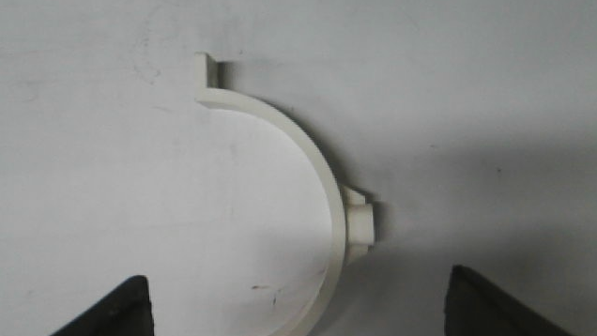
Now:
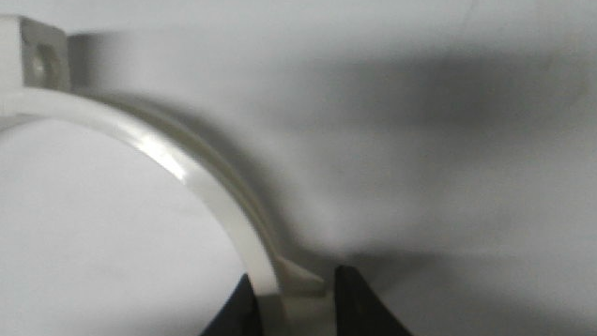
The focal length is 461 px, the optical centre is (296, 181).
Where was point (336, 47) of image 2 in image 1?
out of view
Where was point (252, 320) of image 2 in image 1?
on the gripper
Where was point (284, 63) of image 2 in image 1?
out of view
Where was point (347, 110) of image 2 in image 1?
out of view
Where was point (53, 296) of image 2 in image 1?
out of view
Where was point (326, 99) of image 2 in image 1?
out of view
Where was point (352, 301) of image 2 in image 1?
on the gripper
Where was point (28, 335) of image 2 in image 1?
out of view
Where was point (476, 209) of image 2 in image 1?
out of view
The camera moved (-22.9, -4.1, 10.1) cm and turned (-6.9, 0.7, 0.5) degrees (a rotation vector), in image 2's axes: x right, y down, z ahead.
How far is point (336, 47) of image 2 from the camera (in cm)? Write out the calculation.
Match in image 1: out of view, so can't triangulate
Depth by eye ~ 11.9 cm
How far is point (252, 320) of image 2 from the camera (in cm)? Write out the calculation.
Match in image 1: it moves with the camera, so can't triangulate
Depth by eye ~ 9.1 cm
